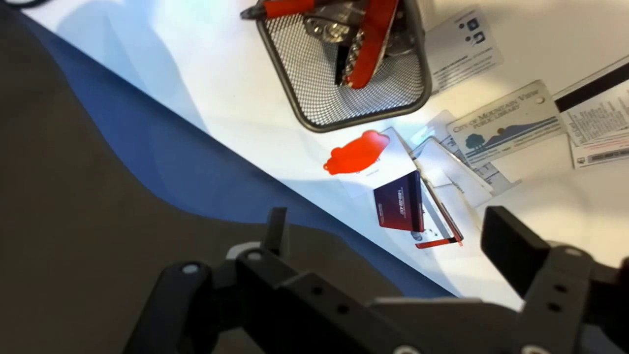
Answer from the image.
Query: Judging from the image, how far is the red folding knife at 370,47 from the basket at 315,93? Roughly is fine.
Result: Approx. 5cm.
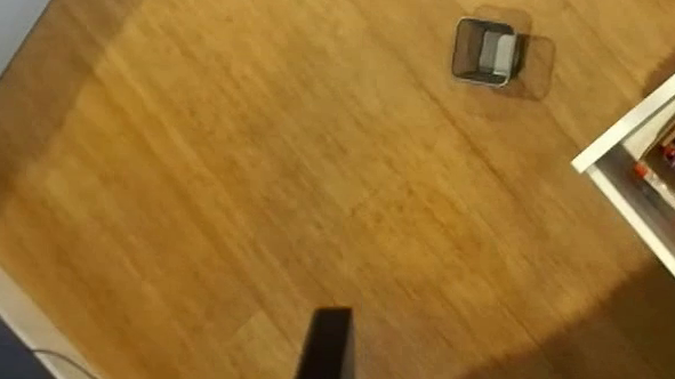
Query: Judging from the image, how far is the small dark square container at 468,48 from the brown plank floor at 176,131? Roughly is fine.
Result: Approx. 64cm.
